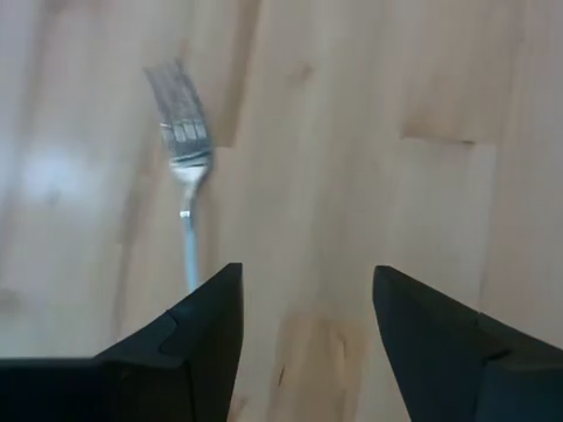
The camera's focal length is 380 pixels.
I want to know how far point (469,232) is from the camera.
around 17 centimetres
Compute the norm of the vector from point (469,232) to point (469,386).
around 12 centimetres
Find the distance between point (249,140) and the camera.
around 21 centimetres
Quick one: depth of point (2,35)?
around 29 centimetres
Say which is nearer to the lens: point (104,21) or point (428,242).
point (428,242)
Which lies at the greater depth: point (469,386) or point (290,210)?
point (290,210)
